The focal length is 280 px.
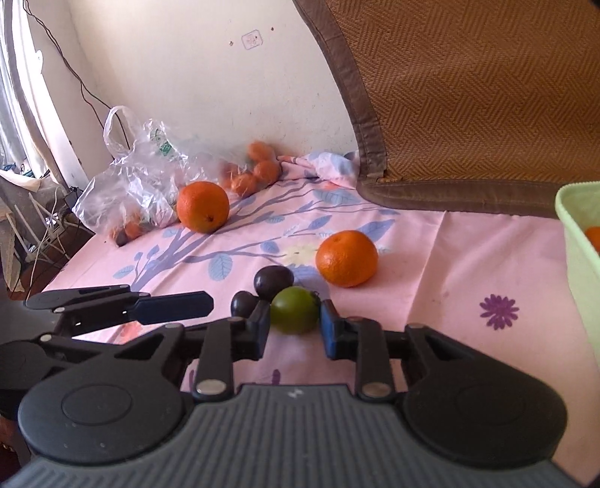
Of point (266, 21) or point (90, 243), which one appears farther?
point (90, 243)

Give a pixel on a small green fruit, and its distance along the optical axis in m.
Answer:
[295,309], 0.140 m

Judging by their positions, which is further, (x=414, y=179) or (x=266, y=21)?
(x=266, y=21)

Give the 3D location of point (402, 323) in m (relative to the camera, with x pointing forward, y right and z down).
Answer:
(0.144, 0.062, 0.047)

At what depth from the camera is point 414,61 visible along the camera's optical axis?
23.1cm

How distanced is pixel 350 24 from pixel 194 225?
297 mm

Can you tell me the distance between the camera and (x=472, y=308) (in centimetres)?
13.5

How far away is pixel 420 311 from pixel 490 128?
0.222m

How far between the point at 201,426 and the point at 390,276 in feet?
0.534

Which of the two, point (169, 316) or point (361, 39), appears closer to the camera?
point (169, 316)

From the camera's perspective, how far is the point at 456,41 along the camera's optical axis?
189 mm

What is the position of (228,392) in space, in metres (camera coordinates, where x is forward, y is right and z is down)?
(0.054, -0.014, 0.033)

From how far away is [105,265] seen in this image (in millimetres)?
373

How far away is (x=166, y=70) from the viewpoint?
430 millimetres

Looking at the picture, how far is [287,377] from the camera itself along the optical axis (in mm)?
144

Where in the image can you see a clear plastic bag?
[138, 180]

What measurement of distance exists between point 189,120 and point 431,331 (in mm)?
546

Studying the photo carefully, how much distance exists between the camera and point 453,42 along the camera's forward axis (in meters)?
0.192

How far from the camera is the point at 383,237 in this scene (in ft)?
0.724
